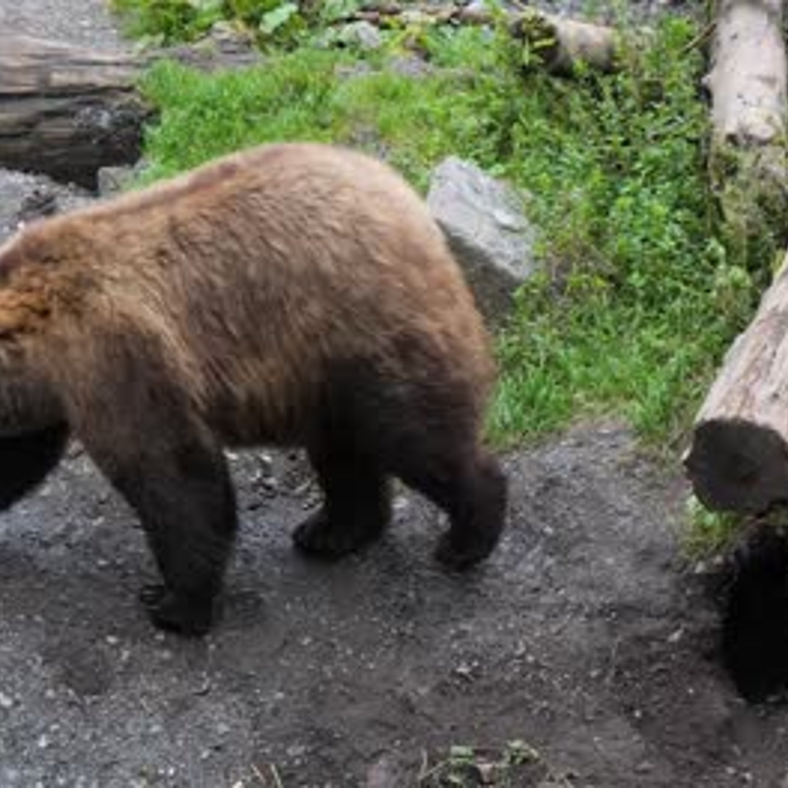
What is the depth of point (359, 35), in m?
10.438
